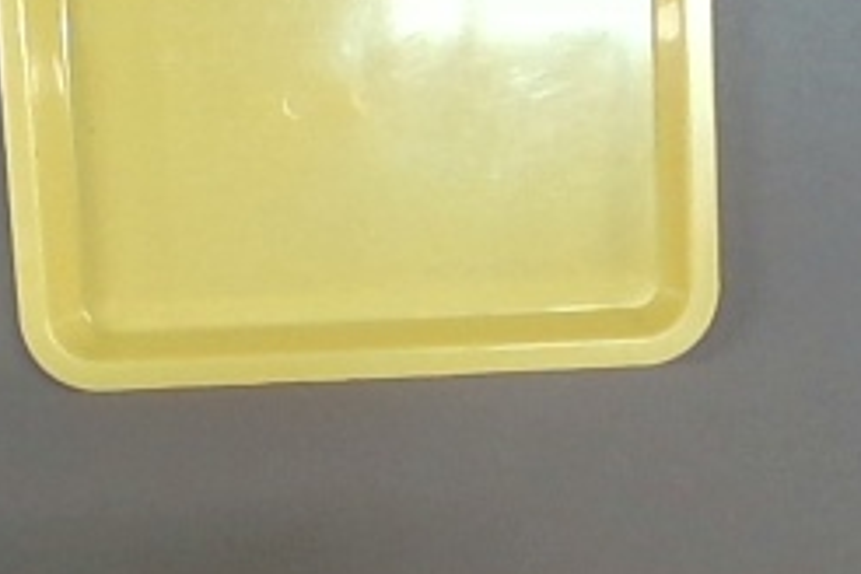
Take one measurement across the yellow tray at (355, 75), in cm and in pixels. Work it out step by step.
Real size ~ 33.0 cm
Edge pixels: (6, 110), (709, 76)
Size in pixels = sqrt((709 - 6)**2 + (110 - 76)**2) = 704 px
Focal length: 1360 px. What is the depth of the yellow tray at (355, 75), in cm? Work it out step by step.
Distance = focal length * real size / size in pixels = 1360 * 33.0 / 704 = 63.8 cm
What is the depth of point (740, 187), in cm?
65.9
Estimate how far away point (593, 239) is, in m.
0.663
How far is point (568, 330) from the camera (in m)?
0.655
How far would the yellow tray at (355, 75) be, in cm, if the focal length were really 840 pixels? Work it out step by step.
Distance = focal length * real size / size in pixels = 840 * 33.0 / 704 = 39.4 cm
